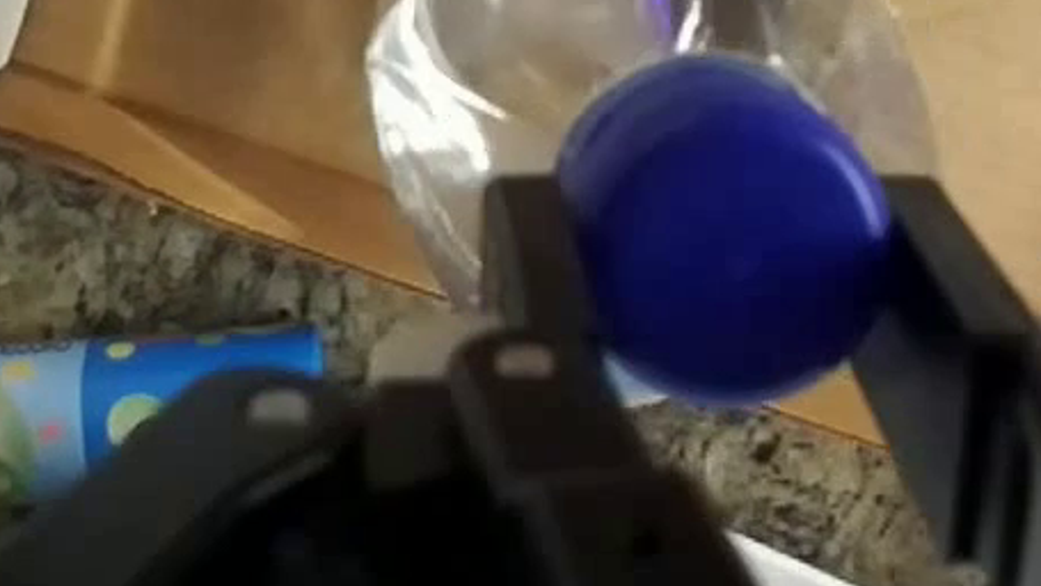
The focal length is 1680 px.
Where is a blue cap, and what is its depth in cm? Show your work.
Location: (724, 186)
Edge pixels: (685, 57), (777, 395)
Size in the image = sqrt((777 - 685)^2 + (395 - 57)^2) = 350 px
Actual size ≈ 3.1 cm
Distance from the camera = focal length * actual size / size in the image = 1680 * 3.1 / 350 = 14.9 cm
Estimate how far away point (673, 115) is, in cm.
14.7
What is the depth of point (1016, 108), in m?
0.383
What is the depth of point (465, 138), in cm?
19.5
